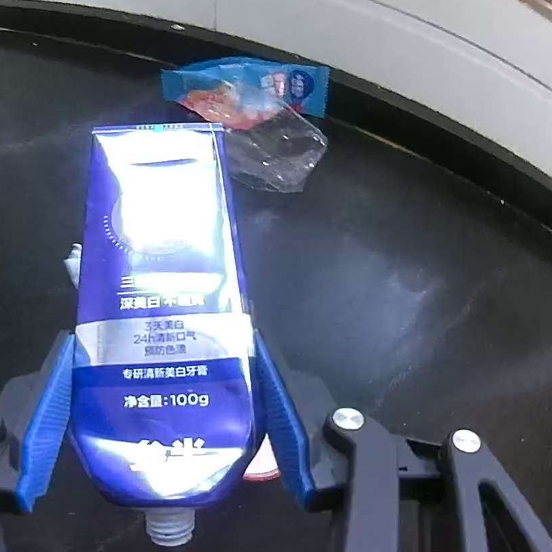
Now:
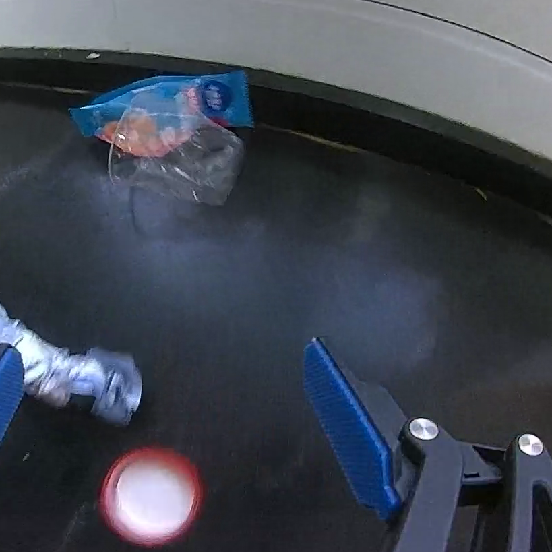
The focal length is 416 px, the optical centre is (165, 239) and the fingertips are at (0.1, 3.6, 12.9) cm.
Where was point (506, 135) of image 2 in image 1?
[529, 157]
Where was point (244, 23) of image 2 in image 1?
[336, 27]
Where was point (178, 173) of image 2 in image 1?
[255, 148]
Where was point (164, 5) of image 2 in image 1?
out of view
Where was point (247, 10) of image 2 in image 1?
[341, 16]
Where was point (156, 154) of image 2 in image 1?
[236, 127]
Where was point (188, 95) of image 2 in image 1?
[276, 79]
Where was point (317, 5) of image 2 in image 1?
[401, 25]
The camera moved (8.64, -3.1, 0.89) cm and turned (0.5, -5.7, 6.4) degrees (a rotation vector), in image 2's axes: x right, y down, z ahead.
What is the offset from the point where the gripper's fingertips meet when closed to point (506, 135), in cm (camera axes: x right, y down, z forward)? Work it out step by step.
In image 1: (529, 157)
Lens distortion: too large to triangulate
Depth by eye ≈ 20.5 cm
Right of the camera ≈ 23.3 cm
Down from the camera ≈ -7.1 cm
Offset = (right, down, depth) - fingertips = (23.3, -7.1, 20.5) - (0.1, 3.6, 12.9) = (23.2, -10.7, 7.6) cm
Between the fingers? no
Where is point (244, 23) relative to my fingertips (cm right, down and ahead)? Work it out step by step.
In image 1: (336, 27)
Lens distortion: too large to triangulate
Depth by eye ≈ 25.4 cm
Right of the camera ≈ 5.4 cm
Down from the camera ≈ -14.9 cm
Offset = (right, down, depth) - fingertips = (5.4, -14.9, 25.4) - (0.1, 3.6, 12.9) = (5.3, -18.5, 12.5) cm
Between the fingers? no
